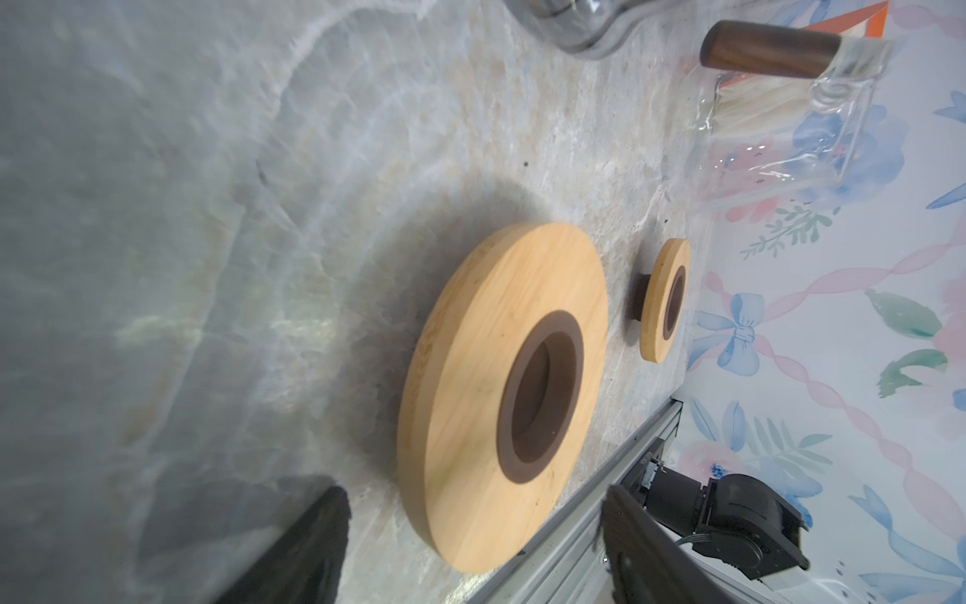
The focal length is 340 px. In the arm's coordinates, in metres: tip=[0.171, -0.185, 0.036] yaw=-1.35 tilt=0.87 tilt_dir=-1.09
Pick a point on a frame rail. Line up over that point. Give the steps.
Frame rail: pixel (565, 549)
Where the gripper would land: (460, 495)
Gap right in the picture ≈ 0.141 m
Gap up in the picture ≈ -0.161 m
Picture right, in the arm's axes = (cos(yaw), sin(yaw)) = (cos(-1.35), sin(-1.35)) = (0.219, -0.976)
Picture up, in the arm's axes = (-sin(yaw), cos(yaw)) = (0.976, 0.219)
Move = gap right × picture right + gap up × picture up = 0.141 × (0.219, -0.976) + (-0.161) × (0.976, 0.219) = (-0.126, -0.173) m
Goal = tip + move = (0.171, -0.185) + (-0.126, -0.173) = (0.045, -0.358) m
Length of the move = √((-0.126)² + (-0.173)²) = 0.214 m
Already lined up (within 0.02 m)? 0.214 ≥ 0.02, so no
